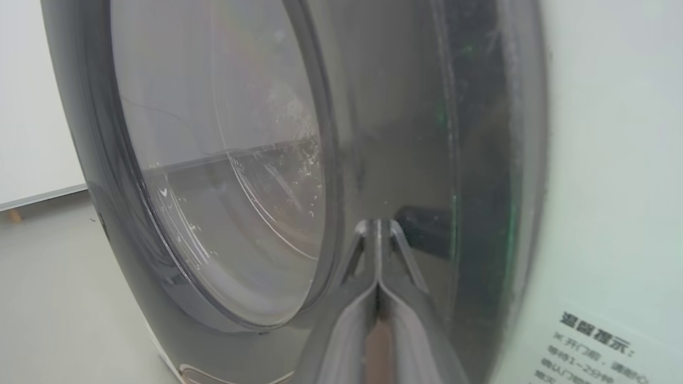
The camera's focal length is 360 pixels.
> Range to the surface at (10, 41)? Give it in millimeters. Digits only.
823
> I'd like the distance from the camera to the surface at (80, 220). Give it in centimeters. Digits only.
104.4
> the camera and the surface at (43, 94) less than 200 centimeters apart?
Yep.
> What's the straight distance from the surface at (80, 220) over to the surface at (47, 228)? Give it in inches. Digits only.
3.1
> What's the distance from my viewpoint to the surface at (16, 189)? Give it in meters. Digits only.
0.868
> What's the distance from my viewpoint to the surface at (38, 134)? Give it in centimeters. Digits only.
88.4
